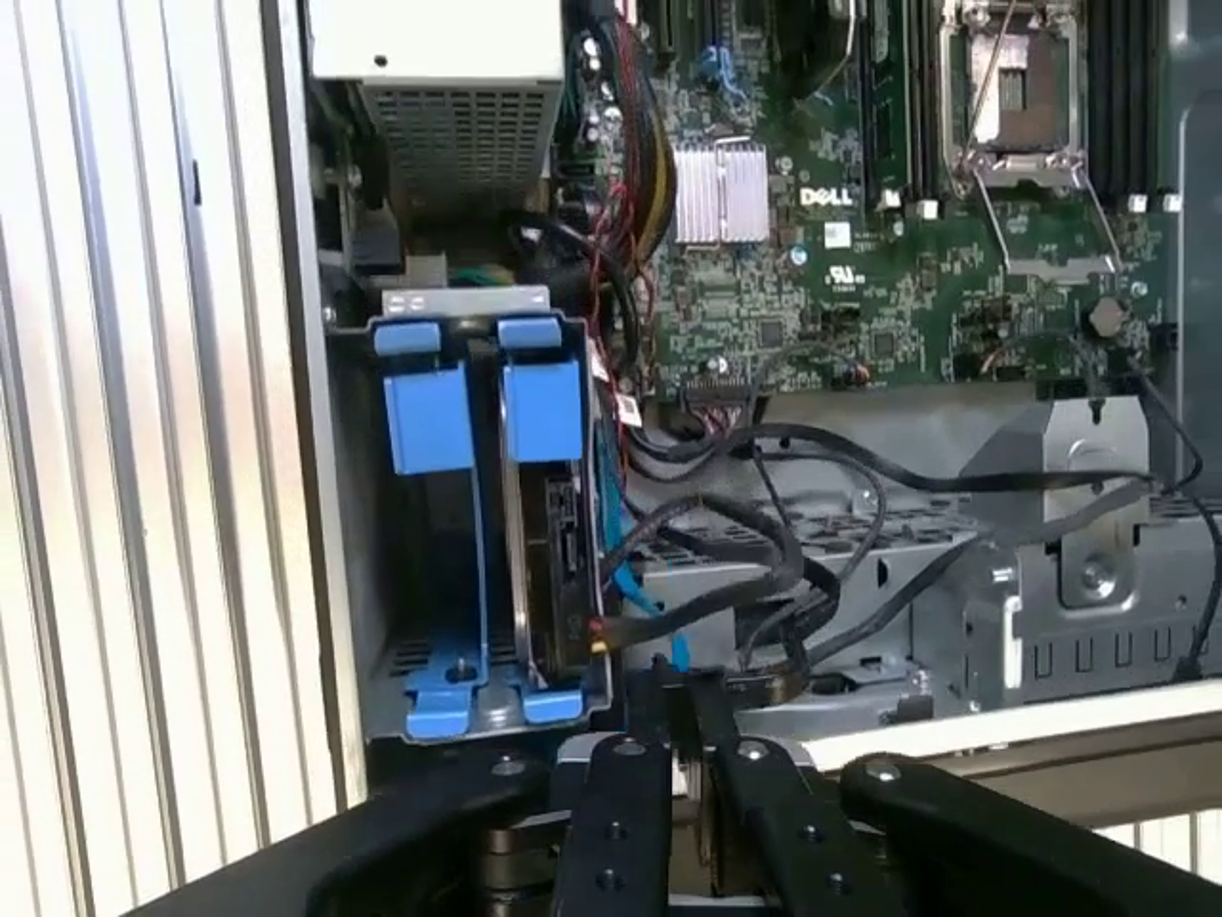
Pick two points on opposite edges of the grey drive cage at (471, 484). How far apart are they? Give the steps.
Physical size ≈ 12.3 cm
Edge pixels: (456, 291), (492, 733)
Apparent size = sqrt((492 - 456)^2 + (733 - 291)^2) = 443 px
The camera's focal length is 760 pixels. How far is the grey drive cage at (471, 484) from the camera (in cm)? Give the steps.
Depth = focal length * physical size / apparent size = 760 * 12.3 / 443 = 21.1 cm
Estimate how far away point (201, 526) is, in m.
0.33
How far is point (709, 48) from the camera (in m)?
0.33
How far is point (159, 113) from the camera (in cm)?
32.0
